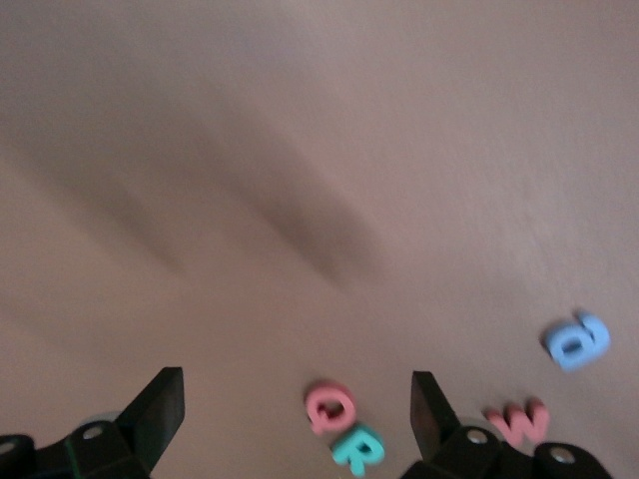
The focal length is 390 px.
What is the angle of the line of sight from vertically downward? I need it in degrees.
Around 18°.
